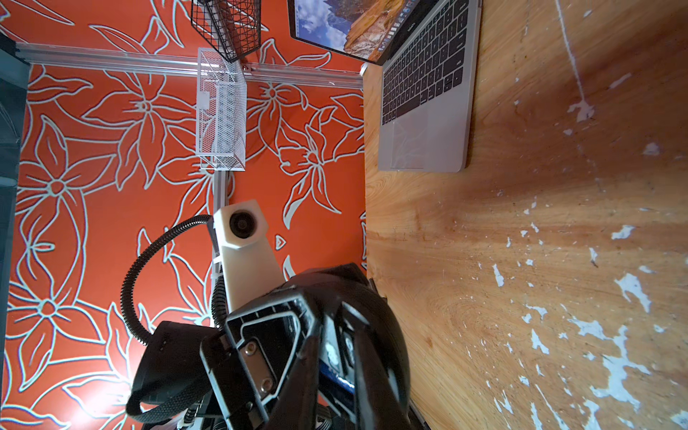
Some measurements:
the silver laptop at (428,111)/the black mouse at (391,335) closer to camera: the black mouse
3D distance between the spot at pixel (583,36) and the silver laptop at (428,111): 0.191 m
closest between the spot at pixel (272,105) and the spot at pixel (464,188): the spot at pixel (464,188)
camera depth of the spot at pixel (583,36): 0.160 m
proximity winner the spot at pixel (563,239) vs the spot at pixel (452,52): the spot at pixel (563,239)
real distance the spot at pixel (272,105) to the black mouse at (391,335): 0.769 m
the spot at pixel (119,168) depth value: 0.661 m
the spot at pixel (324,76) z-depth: 0.740 m
